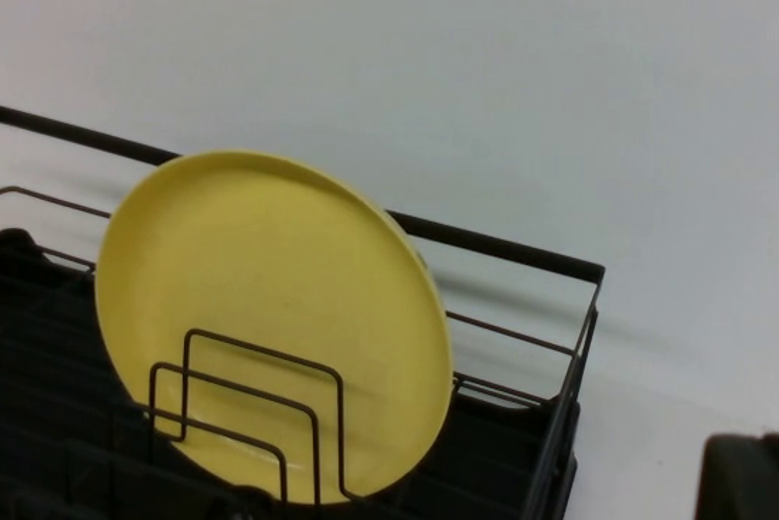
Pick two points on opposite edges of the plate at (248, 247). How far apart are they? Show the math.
Actual span ≈ 20.1 cm
Edge pixels: (149, 176), (404, 472)
Span in pixels = √((404 − 149)² + (472 − 176)²) = 391 px
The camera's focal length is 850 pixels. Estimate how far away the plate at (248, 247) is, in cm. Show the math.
Depth = focal length × actual span / span in pixels = 850 × 20.1 / 391 = 43.7 cm
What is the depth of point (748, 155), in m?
0.495
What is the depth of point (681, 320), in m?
0.557
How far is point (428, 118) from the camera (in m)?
0.563
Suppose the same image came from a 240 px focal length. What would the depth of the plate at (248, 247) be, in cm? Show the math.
Depth = focal length × actual span / span in pixels = 240 × 20.1 / 391 = 12.3 cm
